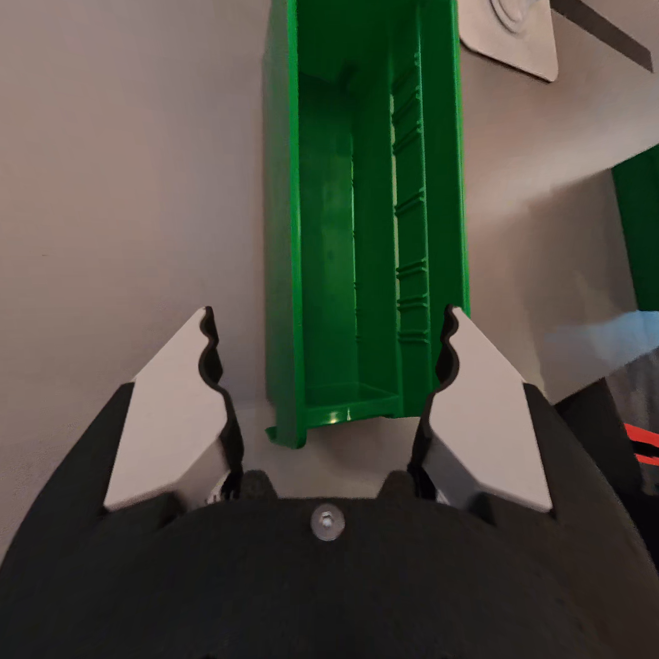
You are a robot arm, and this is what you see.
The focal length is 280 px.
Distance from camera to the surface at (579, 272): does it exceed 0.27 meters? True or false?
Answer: true
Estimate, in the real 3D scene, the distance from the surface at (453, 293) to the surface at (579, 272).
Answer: ~0.402 meters
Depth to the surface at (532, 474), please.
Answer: It's about 0.060 meters away.
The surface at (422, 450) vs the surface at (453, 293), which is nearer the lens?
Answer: Going with the surface at (422, 450).
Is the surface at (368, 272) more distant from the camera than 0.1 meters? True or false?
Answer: true
